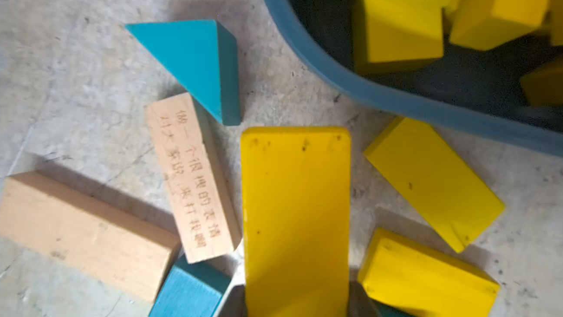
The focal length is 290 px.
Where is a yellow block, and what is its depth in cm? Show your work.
Pixel: (296, 161)
Opposite edges: (245, 267), (348, 267)
Size in the image = 348 − 245 = 103 px
True size ≈ 2.8 cm
Depth = focal length × true size / size in the image = 290 × 2.8 / 103 = 7.9 cm
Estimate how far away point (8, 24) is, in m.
0.154
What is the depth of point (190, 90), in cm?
12.1
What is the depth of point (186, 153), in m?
0.138
